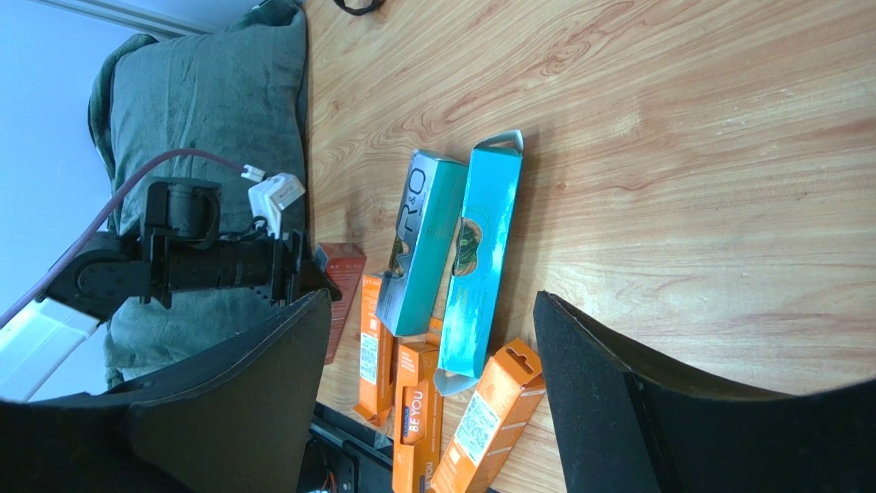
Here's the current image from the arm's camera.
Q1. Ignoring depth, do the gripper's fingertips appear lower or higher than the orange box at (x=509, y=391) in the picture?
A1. Higher.

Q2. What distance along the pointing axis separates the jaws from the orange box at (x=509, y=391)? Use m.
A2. 0.047 m.

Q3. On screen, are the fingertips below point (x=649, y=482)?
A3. Nope.

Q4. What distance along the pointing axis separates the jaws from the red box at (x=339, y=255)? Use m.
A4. 0.269 m.

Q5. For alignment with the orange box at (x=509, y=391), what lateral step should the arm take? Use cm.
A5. Right by 6.0 cm.

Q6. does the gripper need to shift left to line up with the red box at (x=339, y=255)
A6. Yep.

